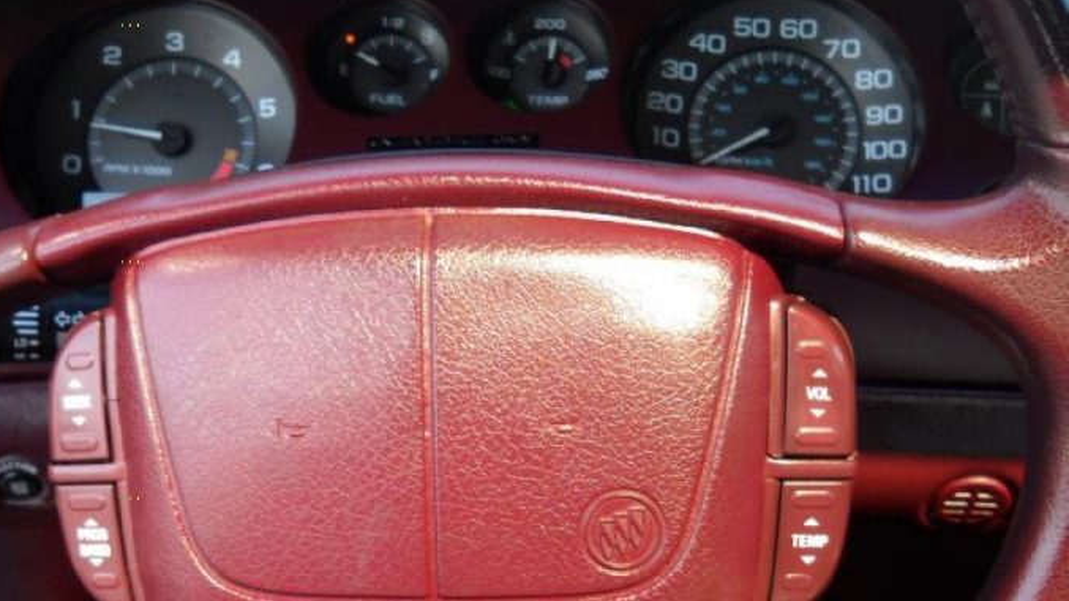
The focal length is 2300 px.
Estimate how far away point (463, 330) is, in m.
0.760
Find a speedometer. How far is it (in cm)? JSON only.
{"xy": [780, 92], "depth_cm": 105.8}
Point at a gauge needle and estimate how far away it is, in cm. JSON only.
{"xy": [738, 145], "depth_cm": 105.9}
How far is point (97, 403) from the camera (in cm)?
78.6
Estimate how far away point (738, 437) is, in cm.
76.5
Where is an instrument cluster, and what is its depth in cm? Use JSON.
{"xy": [460, 85], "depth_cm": 105.1}
